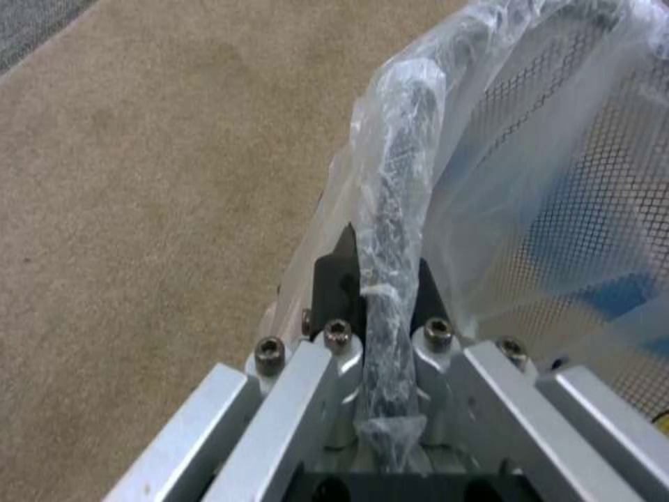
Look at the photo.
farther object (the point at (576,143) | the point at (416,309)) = the point at (576,143)
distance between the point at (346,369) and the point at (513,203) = 154 mm
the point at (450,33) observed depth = 112 mm
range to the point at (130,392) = 313 mm
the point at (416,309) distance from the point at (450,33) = 70 mm
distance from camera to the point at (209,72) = 453 mm
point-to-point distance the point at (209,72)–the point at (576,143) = 428 mm
